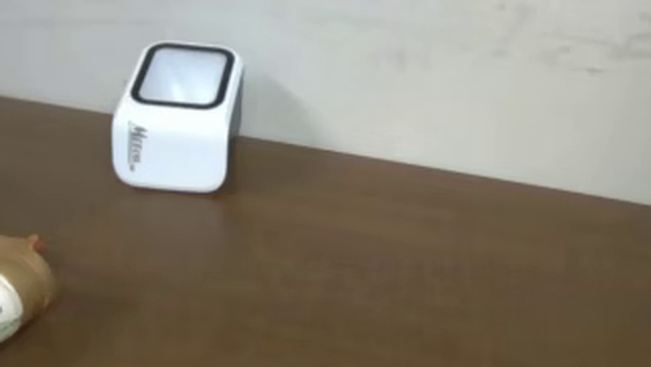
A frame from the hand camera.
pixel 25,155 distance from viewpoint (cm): 59
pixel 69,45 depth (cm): 67
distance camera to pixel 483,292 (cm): 45
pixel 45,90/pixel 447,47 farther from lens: pixel 45,90
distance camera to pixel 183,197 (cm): 54
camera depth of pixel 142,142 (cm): 53
